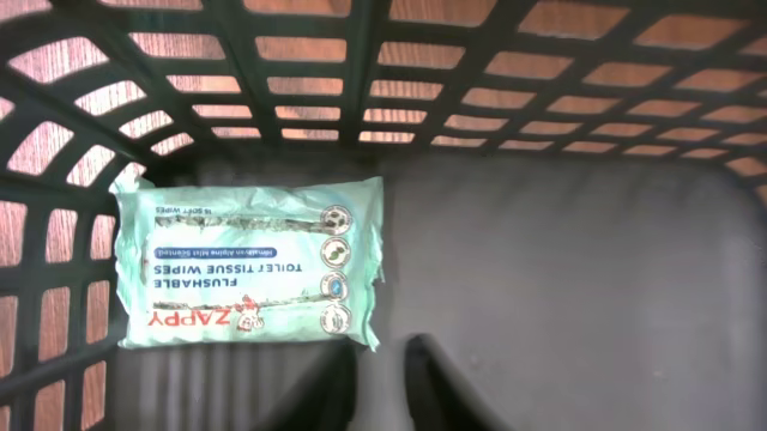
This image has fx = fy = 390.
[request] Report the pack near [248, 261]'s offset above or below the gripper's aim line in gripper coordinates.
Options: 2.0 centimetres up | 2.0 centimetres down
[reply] 2.0 centimetres down
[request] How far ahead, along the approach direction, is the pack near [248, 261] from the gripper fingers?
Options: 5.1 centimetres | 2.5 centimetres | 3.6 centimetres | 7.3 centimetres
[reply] 7.3 centimetres
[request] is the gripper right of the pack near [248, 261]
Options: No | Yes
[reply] Yes
